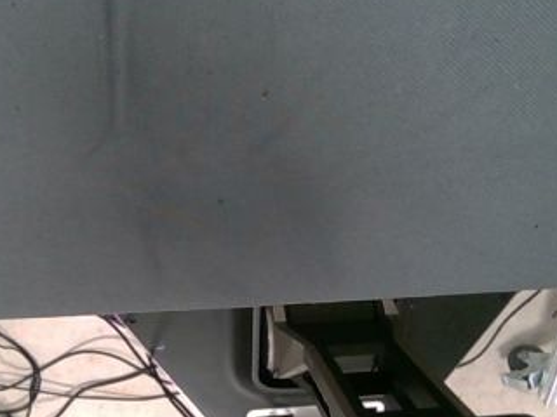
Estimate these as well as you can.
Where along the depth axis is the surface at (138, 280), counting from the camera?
about 235 millimetres
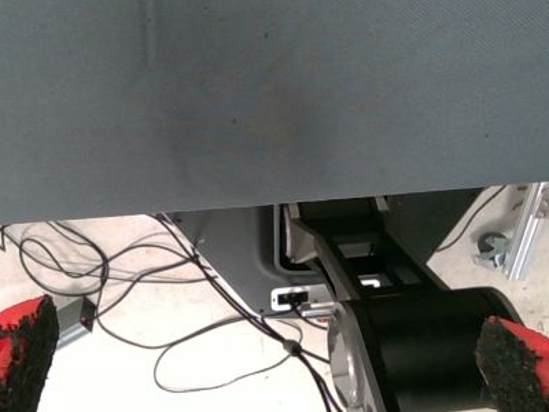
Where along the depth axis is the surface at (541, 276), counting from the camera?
about 1532 millimetres
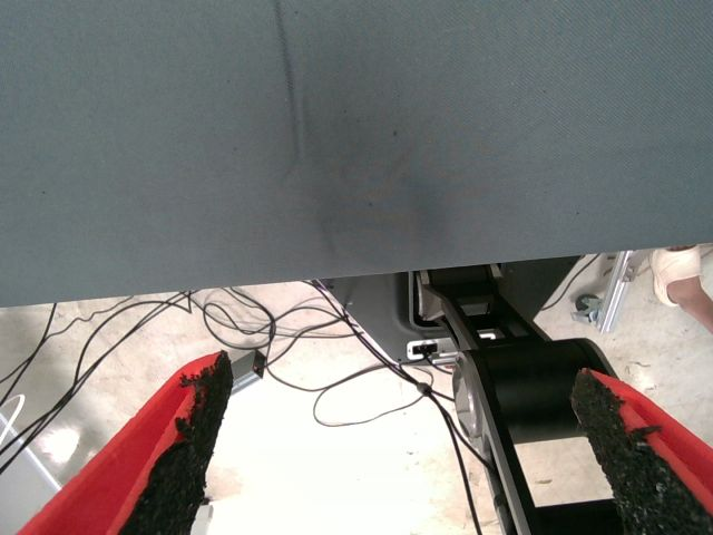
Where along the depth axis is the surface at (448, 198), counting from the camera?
about 225 millimetres
